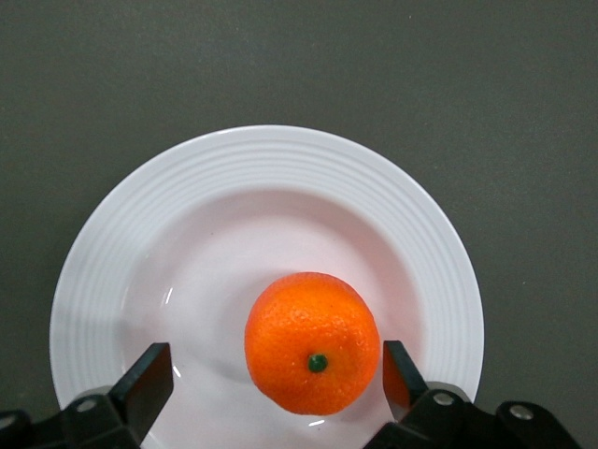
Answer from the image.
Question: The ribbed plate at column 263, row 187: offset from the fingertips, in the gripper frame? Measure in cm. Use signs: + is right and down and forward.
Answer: -1, -8, 3

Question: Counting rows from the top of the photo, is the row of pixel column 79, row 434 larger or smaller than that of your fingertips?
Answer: larger

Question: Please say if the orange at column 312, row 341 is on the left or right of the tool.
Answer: right

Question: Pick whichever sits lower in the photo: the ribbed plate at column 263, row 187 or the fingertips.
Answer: the fingertips

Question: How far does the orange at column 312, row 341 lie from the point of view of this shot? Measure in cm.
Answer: 15

